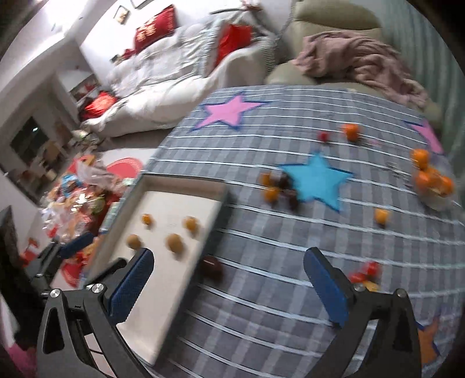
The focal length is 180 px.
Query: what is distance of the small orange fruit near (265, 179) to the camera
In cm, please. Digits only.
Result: 26.6
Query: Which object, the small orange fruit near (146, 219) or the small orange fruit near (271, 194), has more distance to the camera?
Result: small orange fruit near (146, 219)
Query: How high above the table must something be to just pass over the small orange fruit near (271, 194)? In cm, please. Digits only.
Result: 1.8
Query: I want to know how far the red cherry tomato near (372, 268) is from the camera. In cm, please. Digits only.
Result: 14.6
